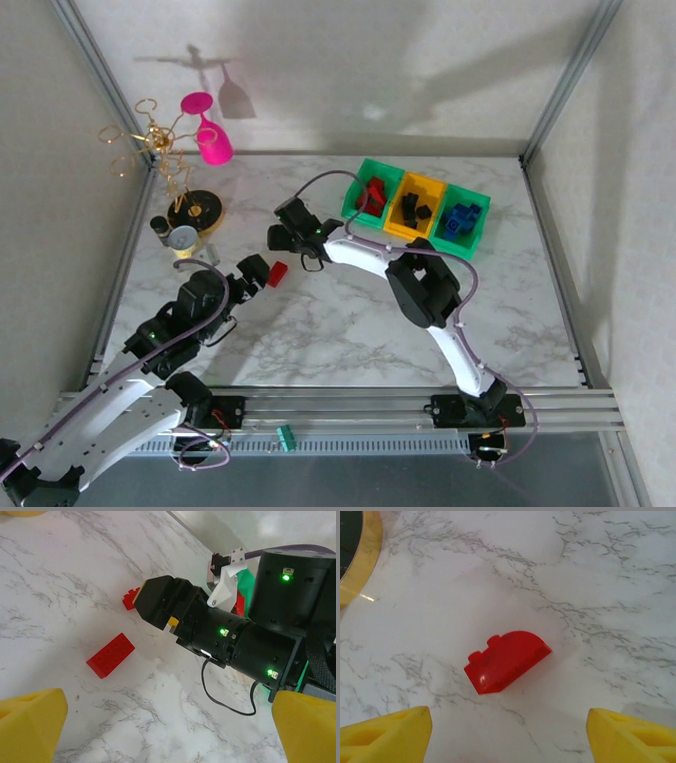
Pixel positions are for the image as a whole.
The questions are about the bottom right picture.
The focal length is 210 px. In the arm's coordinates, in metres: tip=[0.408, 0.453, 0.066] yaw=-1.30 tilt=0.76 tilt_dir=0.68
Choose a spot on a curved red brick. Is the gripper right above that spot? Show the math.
Curved red brick: pixel (506, 661)
Spot straight below the gripper: (534, 710)
Gap right in the picture ≈ -0.007 m
Gap up in the picture ≈ 0.028 m
Picture right, in the arm's axes = (cos(yaw), sin(yaw)) = (cos(-1.30), sin(-1.30)) = (0.267, -0.964)
Picture up, in the arm's axes = (-sin(yaw), cos(yaw)) = (0.964, 0.267)
Move = gap right × picture right + gap up × picture up = -0.007 × (0.267, -0.964) + 0.028 × (0.964, 0.267) = (0.025, 0.014) m
Goal = tip + move = (0.408, 0.453) + (0.025, 0.014) = (0.433, 0.467) m
Distance to move = √(0.025² + 0.014²) = 0.029 m
Lined up (within 0.02 m)? 0.029 ≥ 0.02, so no
